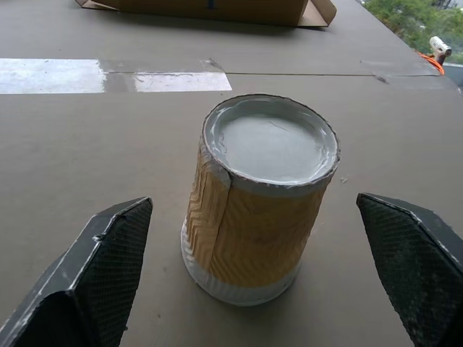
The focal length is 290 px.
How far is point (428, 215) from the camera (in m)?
0.074
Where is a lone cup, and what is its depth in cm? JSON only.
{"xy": [257, 199], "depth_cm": 9.4}
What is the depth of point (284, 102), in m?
0.124
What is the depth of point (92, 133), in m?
0.214
